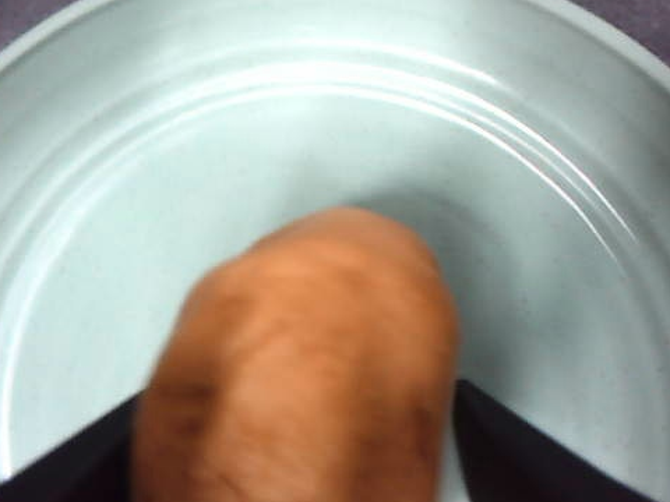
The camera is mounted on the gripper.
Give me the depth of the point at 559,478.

Looks like 8.9 centimetres.

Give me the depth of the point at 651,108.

Looks like 12.0 centimetres.

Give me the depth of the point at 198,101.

Looks like 14.4 centimetres.

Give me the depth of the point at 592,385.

Looks like 13.3 centimetres.

